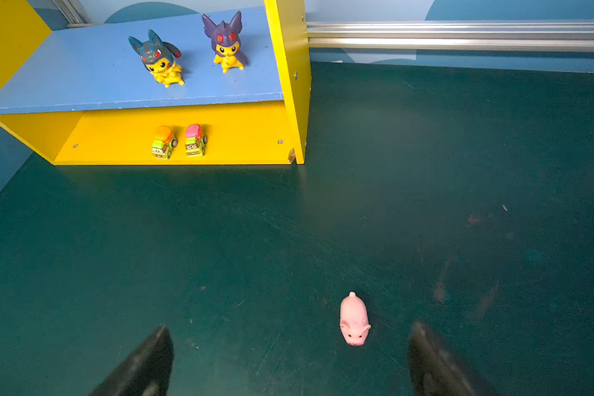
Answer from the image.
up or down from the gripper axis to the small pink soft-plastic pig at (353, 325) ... down
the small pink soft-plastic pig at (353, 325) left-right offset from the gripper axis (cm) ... right: 8
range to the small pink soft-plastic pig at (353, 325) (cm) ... 31
